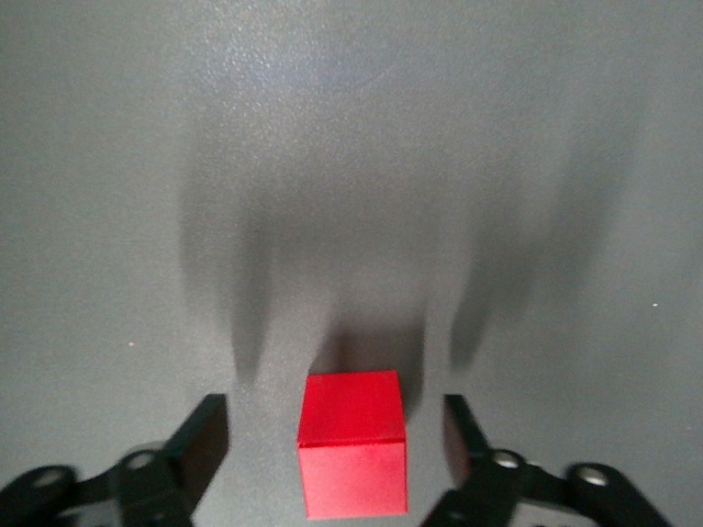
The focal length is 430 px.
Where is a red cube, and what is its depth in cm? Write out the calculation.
Position in the image: (353, 452)
Endpoints: (297, 448), (405, 442)
Span in pixels = sqrt((405 - 297)^2 + (448 - 442)^2) = 108 px
Physical span ≈ 3.3 cm
Distance from the camera = focal length * physical span / span in pixels = 430 * 3.3 / 108 = 13.1 cm
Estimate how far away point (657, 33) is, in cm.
13.3
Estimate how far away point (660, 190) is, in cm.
14.7
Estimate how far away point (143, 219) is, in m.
0.145
